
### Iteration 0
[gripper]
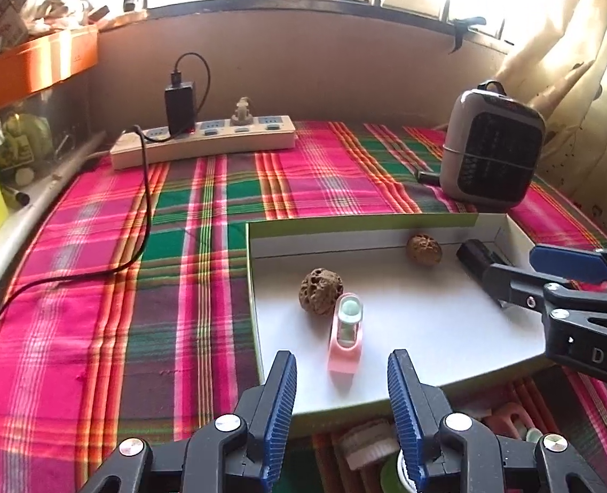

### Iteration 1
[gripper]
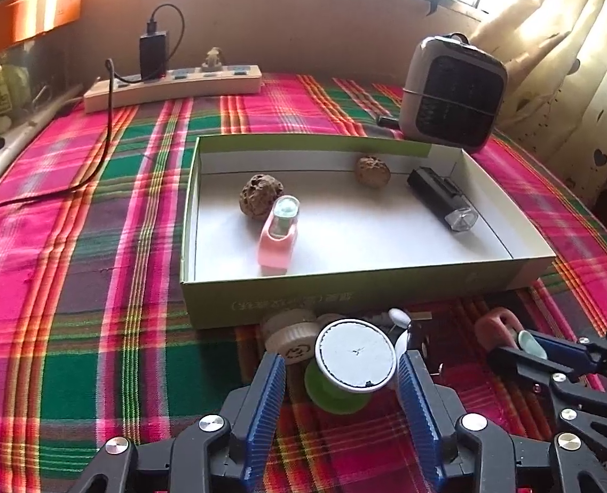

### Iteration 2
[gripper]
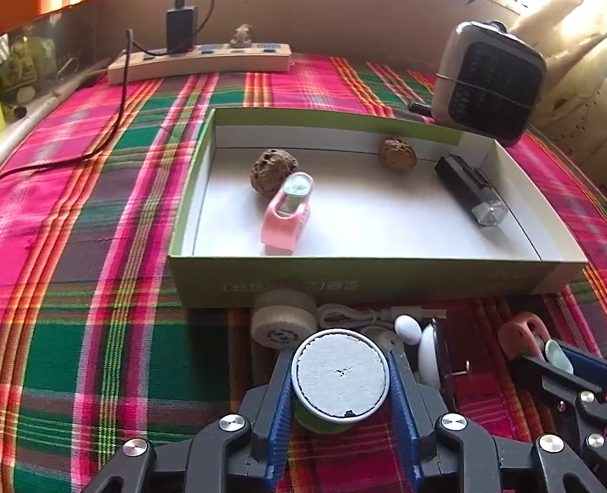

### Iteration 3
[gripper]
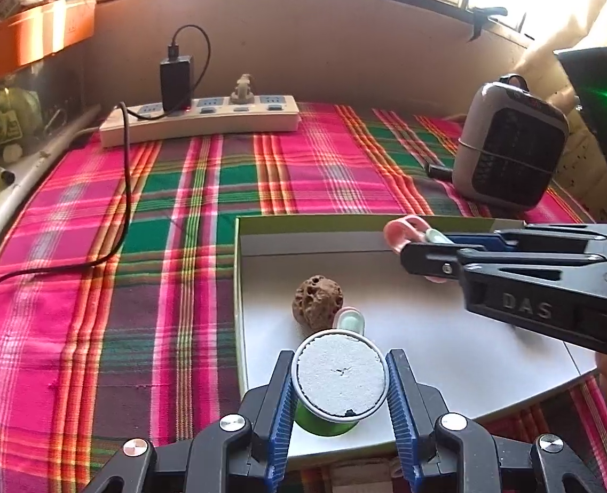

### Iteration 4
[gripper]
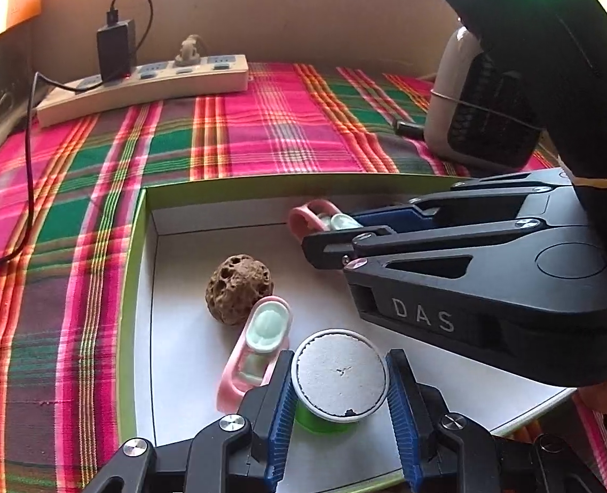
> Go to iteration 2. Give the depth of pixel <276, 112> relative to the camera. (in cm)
Pixel <276, 112> has a depth from the camera of 22.5 centimeters.
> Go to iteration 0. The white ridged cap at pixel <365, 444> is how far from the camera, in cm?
As far as I can tell, the white ridged cap at pixel <365, 444> is 12.8 centimeters from the camera.
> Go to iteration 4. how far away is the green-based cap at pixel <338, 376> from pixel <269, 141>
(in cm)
A straight line from pixel <269, 141> to the green-based cap at pixel <338, 376> would be 20.3 centimeters long.
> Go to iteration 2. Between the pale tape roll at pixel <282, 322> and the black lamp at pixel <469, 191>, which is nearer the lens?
Comparing the black lamp at pixel <469, 191> with the pale tape roll at pixel <282, 322>, the nearer to the camera is the pale tape roll.
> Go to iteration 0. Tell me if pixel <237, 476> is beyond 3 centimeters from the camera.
yes
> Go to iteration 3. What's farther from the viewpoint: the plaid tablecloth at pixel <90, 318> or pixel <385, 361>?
Checking the plaid tablecloth at pixel <90, 318> against pixel <385, 361>, the farther from the camera turns out to be the plaid tablecloth at pixel <90, 318>.
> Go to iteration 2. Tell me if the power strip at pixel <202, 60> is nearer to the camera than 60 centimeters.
yes
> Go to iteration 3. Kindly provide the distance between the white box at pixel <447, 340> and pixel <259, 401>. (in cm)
The estimated distance from pixel <259, 401> to the white box at pixel <447, 340> is 14.8 centimeters.
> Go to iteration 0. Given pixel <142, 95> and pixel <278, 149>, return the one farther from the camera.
Of the two, pixel <142, 95> and pixel <278, 149>, the farther is pixel <142, 95>.
